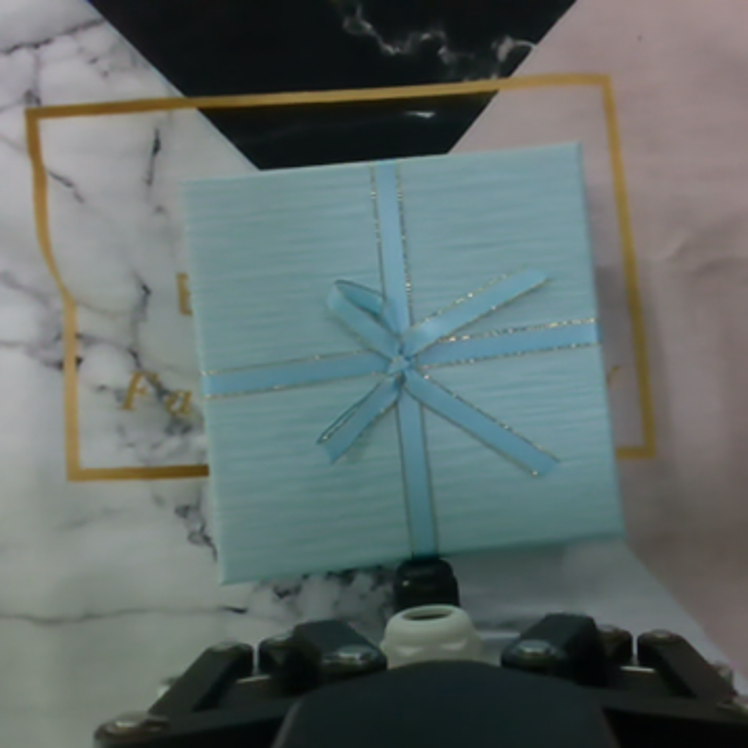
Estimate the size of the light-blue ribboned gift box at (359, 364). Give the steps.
True span ≈ 14.8 cm
Endpoints: (203, 382), (597, 338)
Apparent span = √((597 - 203)² + (382 - 338)²) = 396 px
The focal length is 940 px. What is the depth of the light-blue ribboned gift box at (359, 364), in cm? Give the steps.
Distance = focal length × true span / apparent span = 940 × 14.8 / 396 = 35.1 cm
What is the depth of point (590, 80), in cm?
42.9
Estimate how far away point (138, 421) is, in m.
0.414
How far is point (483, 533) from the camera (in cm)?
35.2
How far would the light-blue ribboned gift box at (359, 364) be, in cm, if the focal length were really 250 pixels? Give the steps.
Distance = focal length × true span / apparent span = 250 × 14.8 / 396 = 9.3 cm
